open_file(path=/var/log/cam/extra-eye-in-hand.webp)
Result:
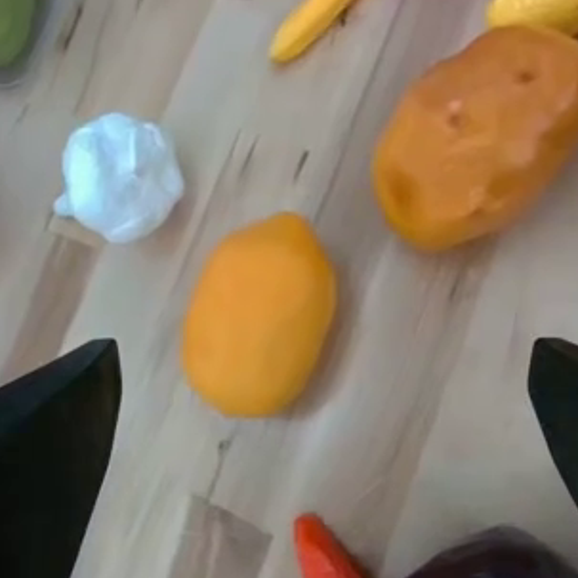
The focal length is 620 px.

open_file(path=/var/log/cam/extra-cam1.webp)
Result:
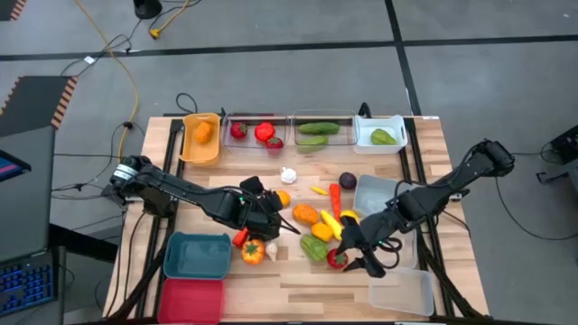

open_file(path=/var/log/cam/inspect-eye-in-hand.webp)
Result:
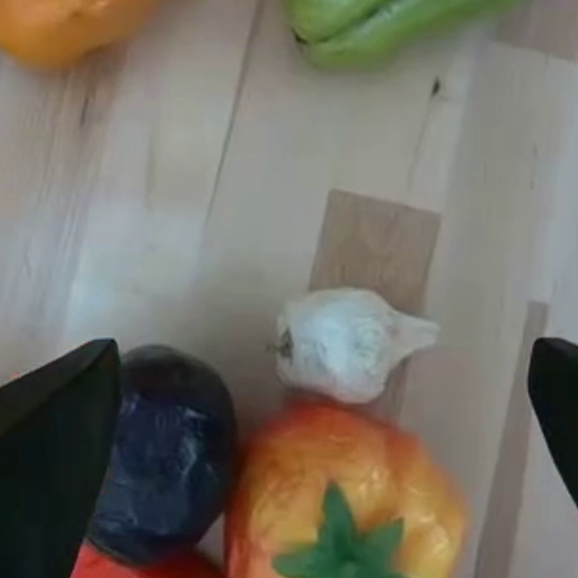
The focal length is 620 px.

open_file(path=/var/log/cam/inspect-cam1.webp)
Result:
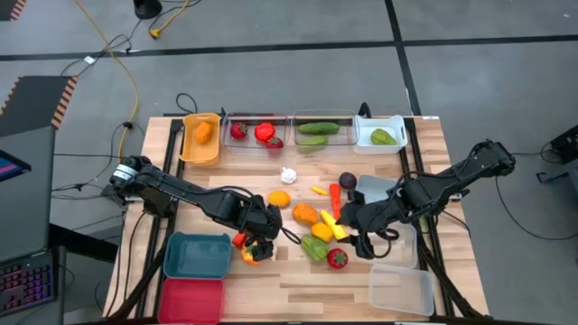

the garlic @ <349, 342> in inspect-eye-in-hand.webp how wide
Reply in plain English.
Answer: The width of the garlic @ <349, 342> in inspect-eye-in-hand.webp is 47 millimeters.
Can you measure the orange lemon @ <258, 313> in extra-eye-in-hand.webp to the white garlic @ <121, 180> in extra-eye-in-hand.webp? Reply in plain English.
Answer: The distance from the orange lemon @ <258, 313> in extra-eye-in-hand.webp to the white garlic @ <121, 180> in extra-eye-in-hand.webp is 91 millimeters.
